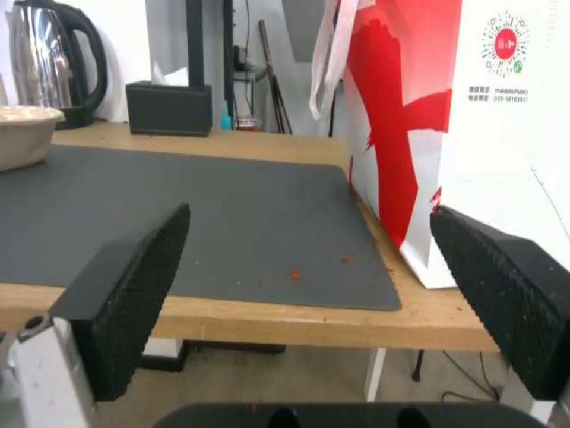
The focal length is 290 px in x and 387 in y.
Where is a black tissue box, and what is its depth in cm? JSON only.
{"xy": [167, 110], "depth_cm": 76.5}
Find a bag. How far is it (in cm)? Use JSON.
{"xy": [428, 147], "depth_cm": 29.7}
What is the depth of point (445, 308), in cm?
29.4
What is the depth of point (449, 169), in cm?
29.1
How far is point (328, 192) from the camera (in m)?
0.525
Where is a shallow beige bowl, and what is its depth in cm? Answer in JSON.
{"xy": [27, 125], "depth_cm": 48.6}
